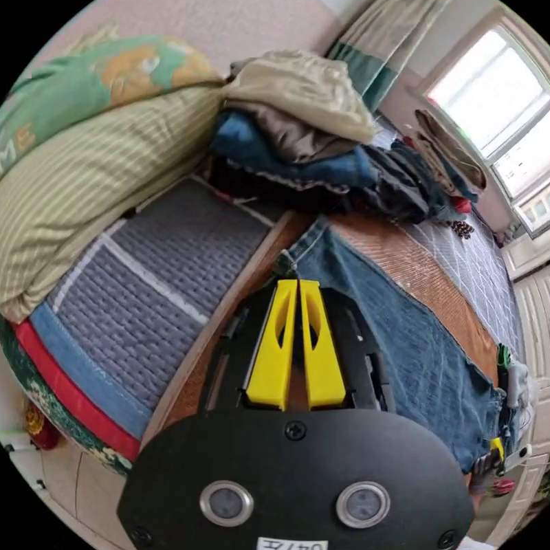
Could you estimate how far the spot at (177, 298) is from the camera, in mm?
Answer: about 280mm
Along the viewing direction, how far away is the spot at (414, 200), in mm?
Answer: about 478mm
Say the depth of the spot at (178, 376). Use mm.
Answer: about 231mm
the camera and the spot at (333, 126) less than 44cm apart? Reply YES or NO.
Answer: YES
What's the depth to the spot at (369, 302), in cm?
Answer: about 38.1cm
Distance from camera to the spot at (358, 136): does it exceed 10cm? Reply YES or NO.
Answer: YES
